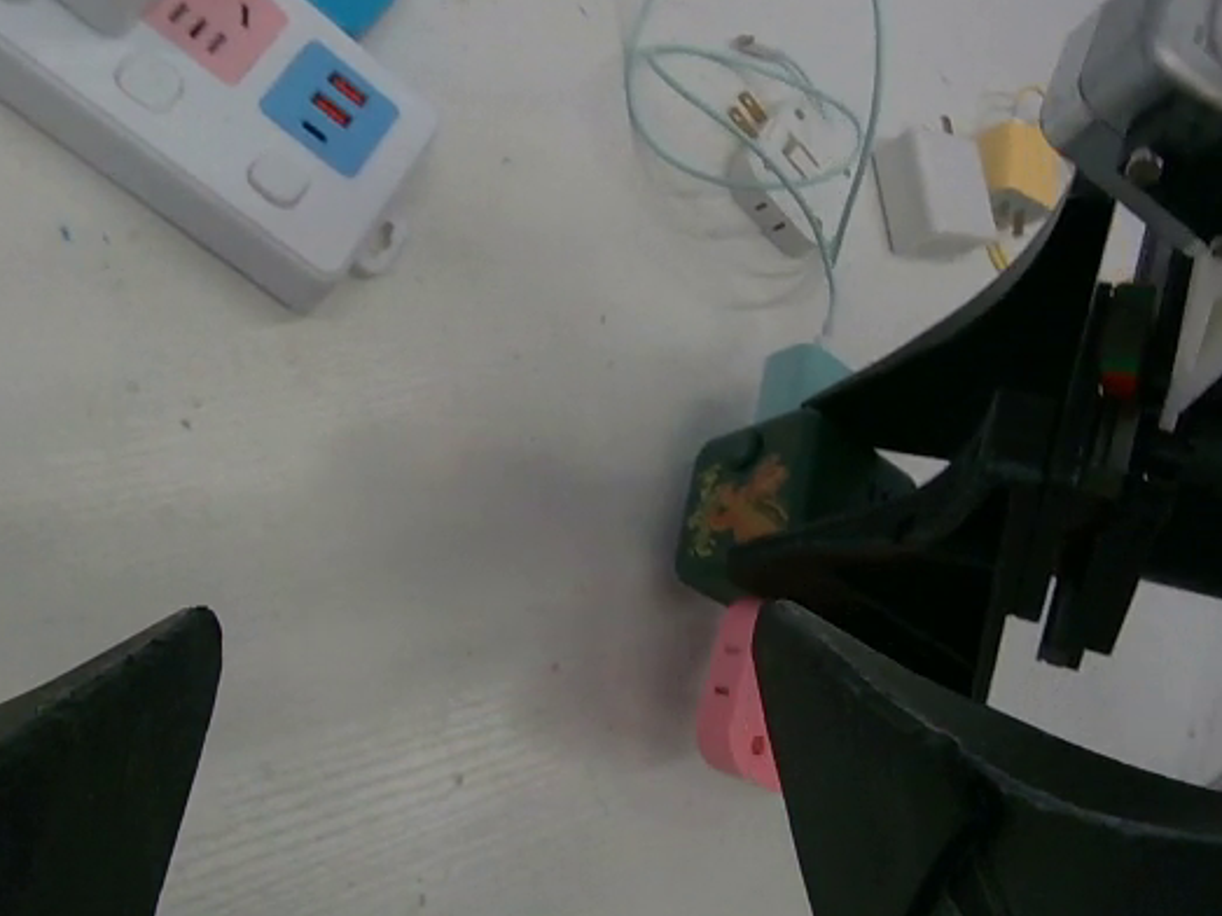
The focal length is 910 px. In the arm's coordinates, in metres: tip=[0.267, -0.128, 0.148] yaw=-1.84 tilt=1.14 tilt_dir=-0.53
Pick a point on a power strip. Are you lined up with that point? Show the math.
Power strip: pixel (234, 110)
Going straight down, the gripper lands at: (266, 640)
Offset right in the picture ≈ -0.027 m
Offset up in the picture ≈ 0.147 m
Picture right, in the arm's axes = (cos(yaw), sin(yaw)) = (cos(-1.84), sin(-1.84)) = (-0.266, -0.964)
Picture up, in the arm's axes = (-sin(yaw), cos(yaw)) = (0.964, -0.266)
Move = offset right × picture right + offset up × picture up = -0.027 × (-0.266, -0.964) + 0.147 × (0.964, -0.266) = (0.149, -0.013) m
New position = tip + move = (0.267, -0.128) + (0.149, -0.013) = (0.416, -0.141) m
Distance to move = √(0.149² + (-0.013)²) = 0.150 m
Lined up (within 0.02 m)? 0.150 ≥ 0.02, so no
